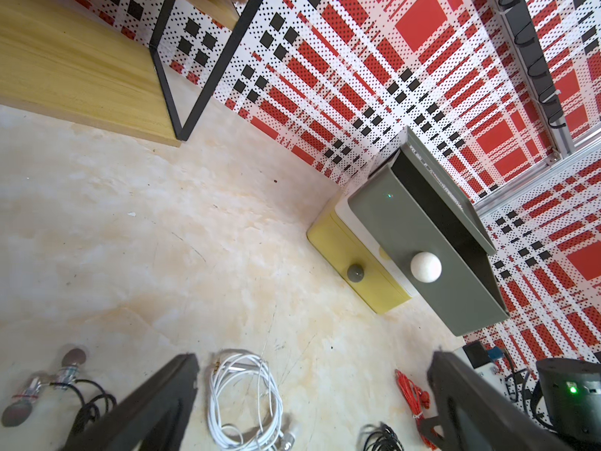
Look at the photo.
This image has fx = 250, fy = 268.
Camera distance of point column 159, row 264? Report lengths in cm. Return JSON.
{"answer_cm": 26.4}
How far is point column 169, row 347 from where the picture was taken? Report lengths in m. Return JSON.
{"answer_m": 0.230}
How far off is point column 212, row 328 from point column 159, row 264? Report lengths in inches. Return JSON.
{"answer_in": 3.2}
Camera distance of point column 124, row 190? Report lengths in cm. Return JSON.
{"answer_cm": 28.1}
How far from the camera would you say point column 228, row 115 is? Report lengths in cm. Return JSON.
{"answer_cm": 49.9}
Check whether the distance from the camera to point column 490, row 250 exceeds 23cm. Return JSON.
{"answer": true}
